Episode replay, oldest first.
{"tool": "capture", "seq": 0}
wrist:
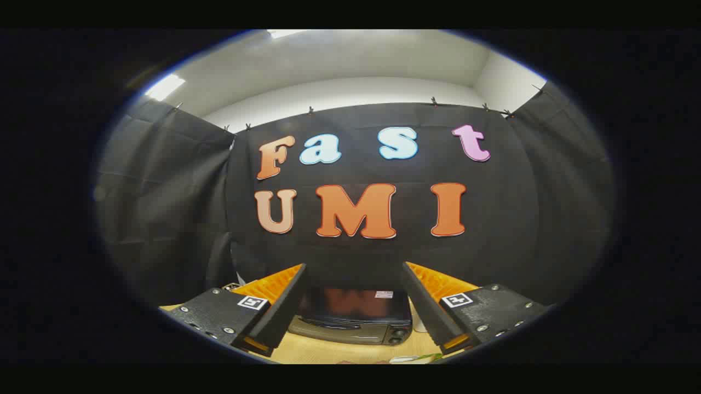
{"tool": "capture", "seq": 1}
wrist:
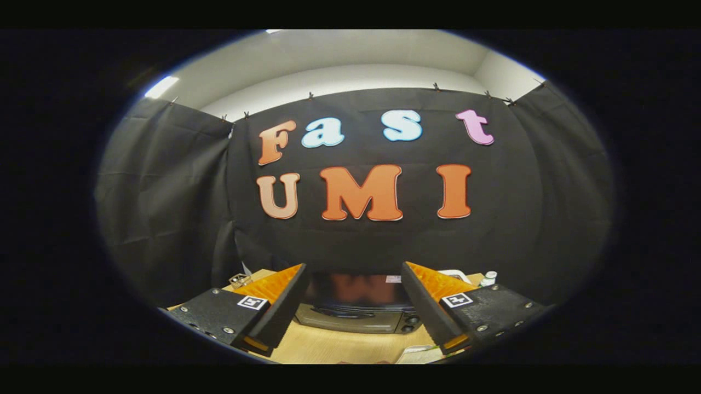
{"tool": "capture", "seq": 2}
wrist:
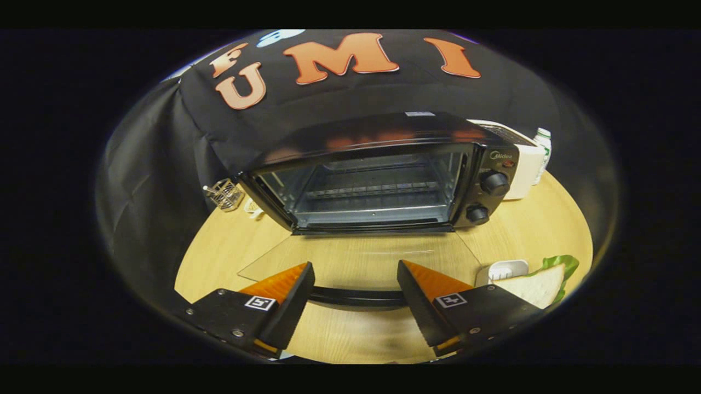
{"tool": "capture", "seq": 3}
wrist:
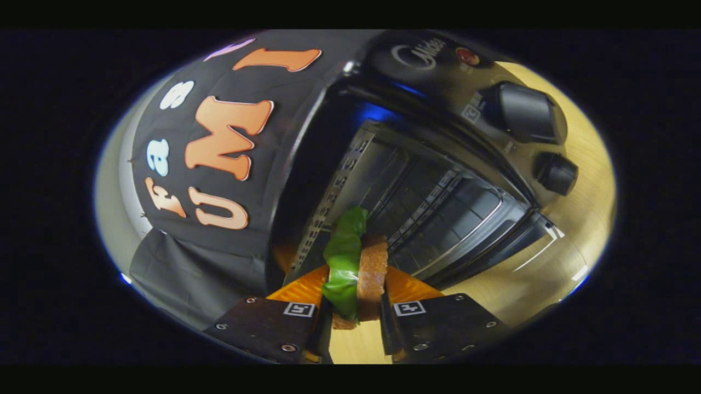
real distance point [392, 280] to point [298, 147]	0.1 m.
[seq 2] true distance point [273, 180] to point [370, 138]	0.2 m.
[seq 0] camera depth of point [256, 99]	1.5 m.
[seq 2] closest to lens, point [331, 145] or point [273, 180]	Point [331, 145].
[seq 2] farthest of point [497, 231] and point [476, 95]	Point [476, 95].
